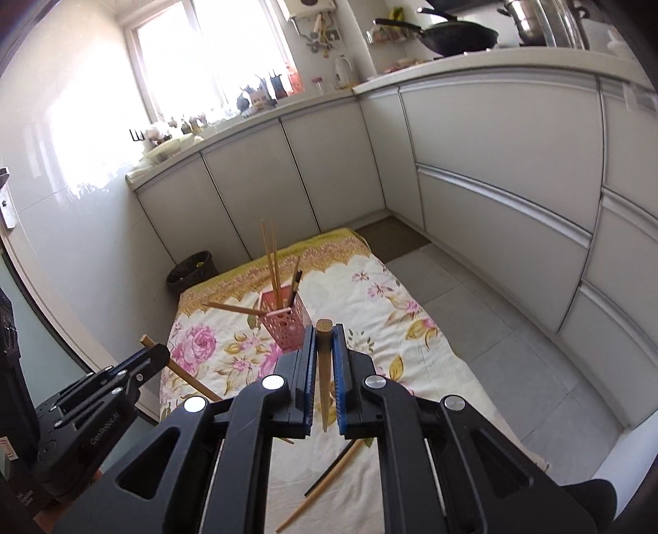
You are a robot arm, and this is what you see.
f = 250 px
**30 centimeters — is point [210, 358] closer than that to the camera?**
Nope

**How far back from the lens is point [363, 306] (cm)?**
52.2 centimeters

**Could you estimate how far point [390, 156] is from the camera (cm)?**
107.2 centimeters

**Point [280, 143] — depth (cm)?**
108.0 centimeters

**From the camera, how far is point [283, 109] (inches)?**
39.0 inches

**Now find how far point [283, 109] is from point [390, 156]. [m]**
0.549 meters

